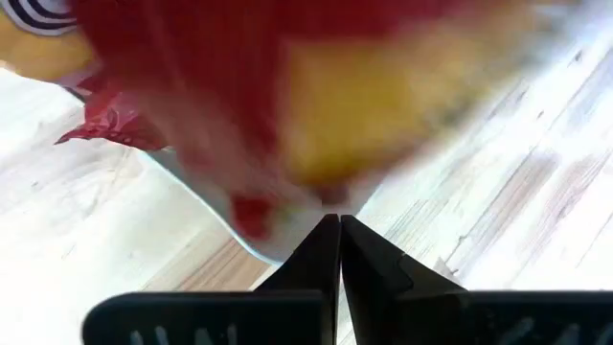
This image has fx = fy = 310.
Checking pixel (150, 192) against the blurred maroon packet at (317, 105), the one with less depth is pixel (150, 192).
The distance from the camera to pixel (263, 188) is 0.182 m.
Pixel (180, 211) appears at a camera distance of 0.165 m.
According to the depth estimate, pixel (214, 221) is 0.171 m from the camera.
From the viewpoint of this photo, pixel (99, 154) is 0.151 m away.
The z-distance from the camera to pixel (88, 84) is 0.147 m.
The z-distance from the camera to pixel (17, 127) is 0.140 m.
